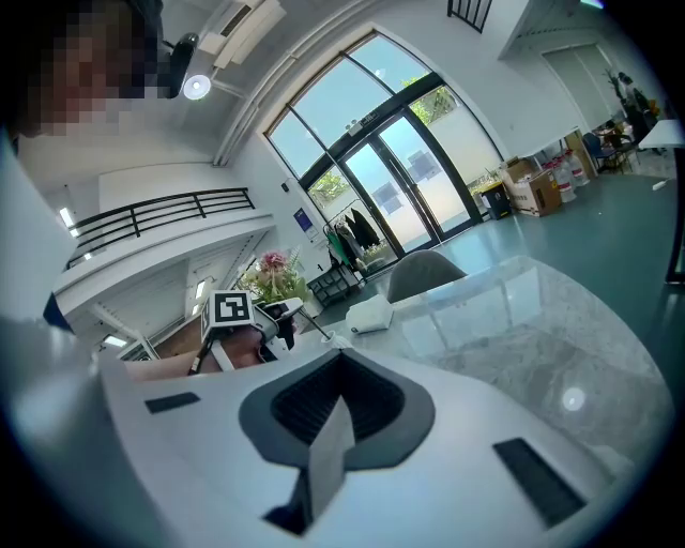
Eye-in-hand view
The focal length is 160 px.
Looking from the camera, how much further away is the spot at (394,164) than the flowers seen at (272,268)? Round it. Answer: That's about 2.2 meters.
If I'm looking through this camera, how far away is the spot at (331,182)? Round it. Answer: Close to 3.1 meters.
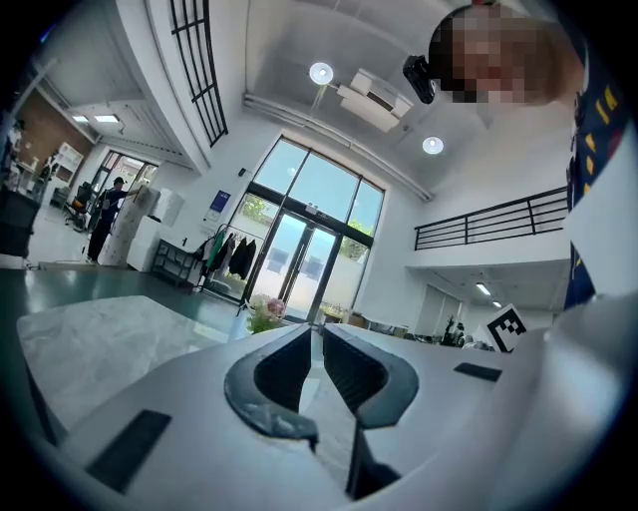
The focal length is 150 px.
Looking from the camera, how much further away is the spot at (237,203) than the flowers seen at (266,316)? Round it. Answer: That's about 2.7 meters.
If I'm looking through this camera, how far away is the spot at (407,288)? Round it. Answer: Close to 4.2 meters.
